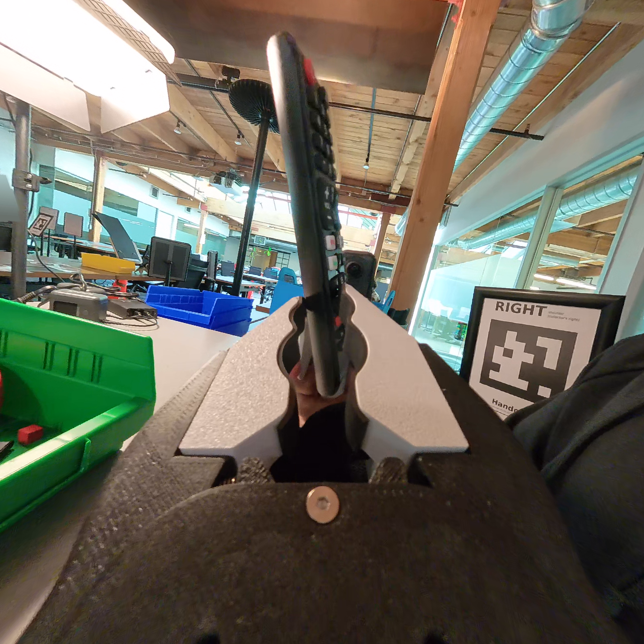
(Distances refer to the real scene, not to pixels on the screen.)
Q1. Between pixel x=604, y=135 and pixel x=497, y=194, how far is it? Answer in a sentence.
A1. The direct distance between pixel x=497, y=194 and pixel x=604, y=135 works out to 1.52 metres.

Q2. Can you tell if pixel x=526, y=0 is more than 1 metre away from the camera? Answer yes or no.
A2. yes

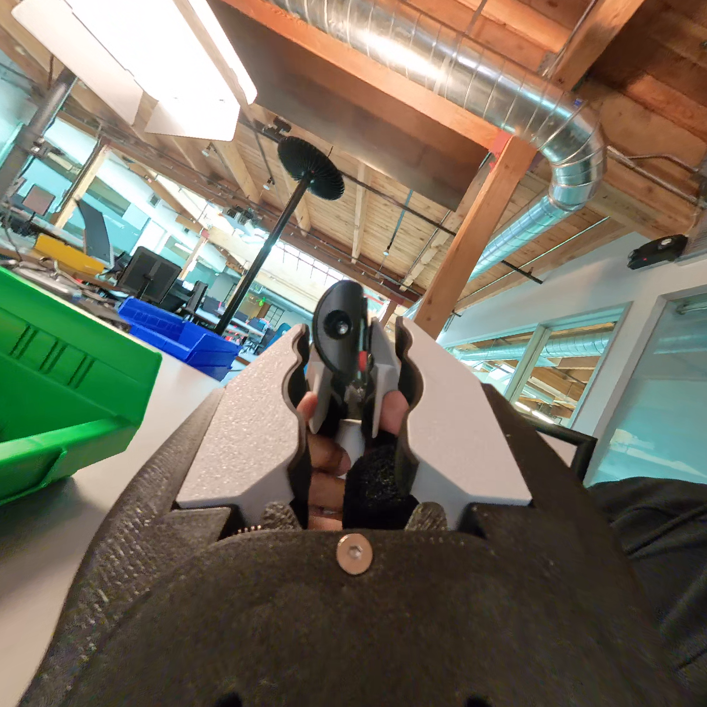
Q3. Between pixel x=687, y=84 and pixel x=307, y=516, how far is it? Answer in a sentence.
A3. The direct distance between pixel x=307, y=516 and pixel x=687, y=84 works out to 3.01 metres.

Q4. Can you tell if pixel x=307, y=516 is more than 0.08 metres away from the camera? Answer yes or no.
A4. yes

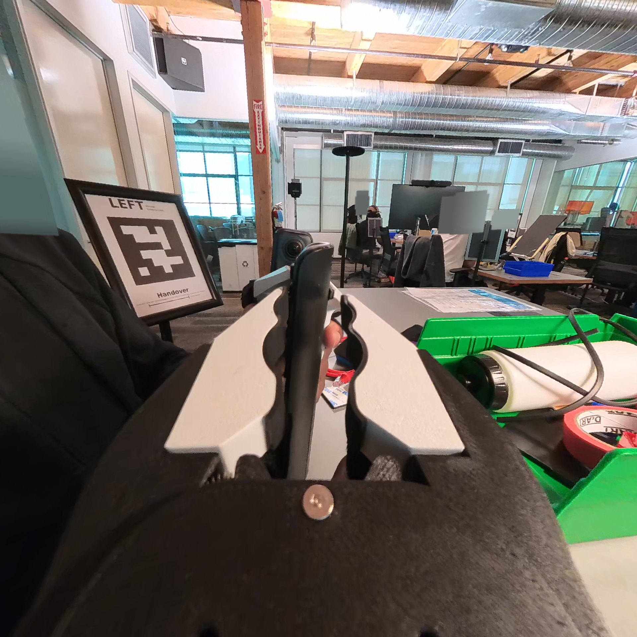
Q5. Between pixel x=248, y=415 and pixel x=209, y=184, how far is it? Answer in a sentence.
A5. The direct distance between pixel x=209, y=184 and pixel x=248, y=415 works out to 5.63 metres.

Q6. Can you tell if pixel x=209, y=184 is more than 2 metres away from the camera? Answer yes or no.
A6. yes

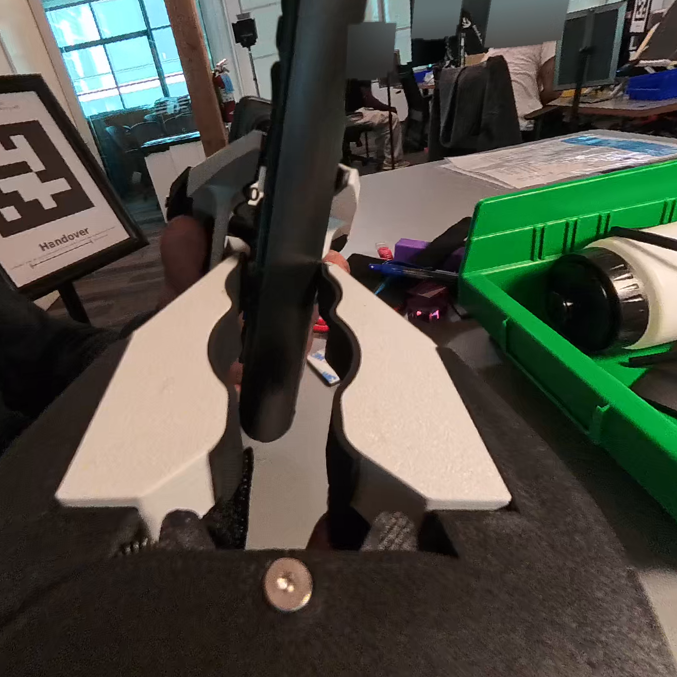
Q7. Between pixel x=379, y=266 and pixel x=13, y=97, how far is it? Answer in a sentence.
A7. The direct distance between pixel x=13, y=97 and pixel x=379, y=266 works out to 0.62 metres.

Q8. Can you tell if pixel x=602, y=478 is more than 0.4 metres away from the camera? Answer yes or no.
A8. no

